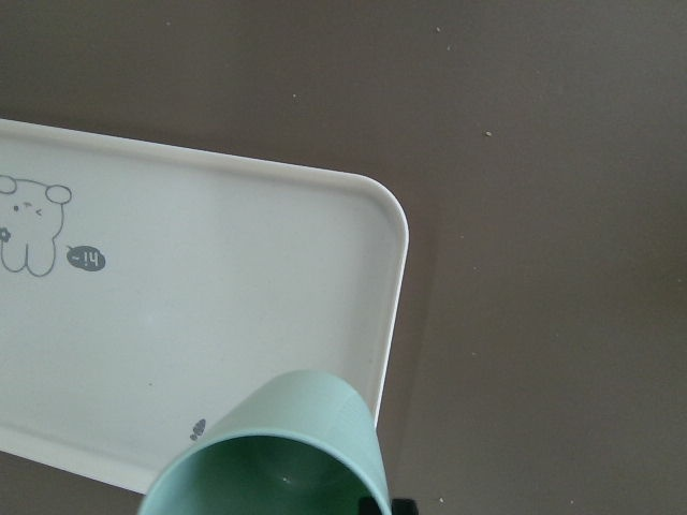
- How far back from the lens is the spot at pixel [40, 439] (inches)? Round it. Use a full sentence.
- Seen from the camera, the spot at pixel [40, 439] lies at a depth of 14 inches.
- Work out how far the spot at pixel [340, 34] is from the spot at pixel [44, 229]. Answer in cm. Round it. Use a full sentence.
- Taking depth into account, the spot at pixel [340, 34] and the spot at pixel [44, 229] are 23 centimetres apart.
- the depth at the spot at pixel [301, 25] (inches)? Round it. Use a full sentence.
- Along the camera's viewing axis, the spot at pixel [301, 25] is 11 inches out.
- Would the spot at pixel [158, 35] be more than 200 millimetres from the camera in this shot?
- Yes
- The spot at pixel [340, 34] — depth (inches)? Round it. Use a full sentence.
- The distance from the camera to the spot at pixel [340, 34] is 11 inches.
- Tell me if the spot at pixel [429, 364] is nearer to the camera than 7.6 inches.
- No
